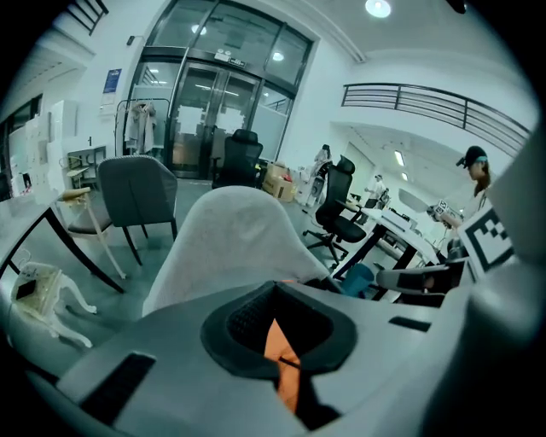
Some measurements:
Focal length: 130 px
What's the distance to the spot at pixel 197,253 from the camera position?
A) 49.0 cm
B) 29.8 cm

B

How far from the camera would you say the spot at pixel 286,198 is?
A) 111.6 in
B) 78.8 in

A

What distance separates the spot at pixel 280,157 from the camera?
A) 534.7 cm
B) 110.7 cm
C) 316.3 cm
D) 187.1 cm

C

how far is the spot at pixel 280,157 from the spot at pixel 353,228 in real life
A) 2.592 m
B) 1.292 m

A

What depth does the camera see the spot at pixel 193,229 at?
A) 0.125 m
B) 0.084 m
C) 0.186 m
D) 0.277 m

D

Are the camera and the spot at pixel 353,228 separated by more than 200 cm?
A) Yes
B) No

B

